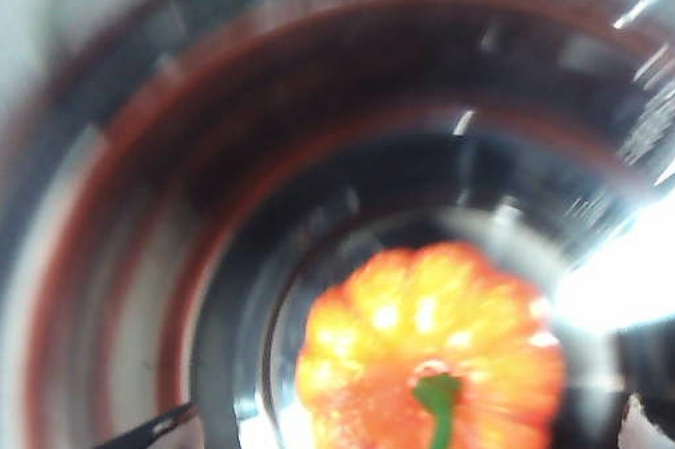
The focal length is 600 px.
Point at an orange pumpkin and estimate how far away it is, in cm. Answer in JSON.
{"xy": [431, 372], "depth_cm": 16.3}
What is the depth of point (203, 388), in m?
0.214
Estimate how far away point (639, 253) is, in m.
0.211
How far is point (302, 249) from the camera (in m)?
0.233
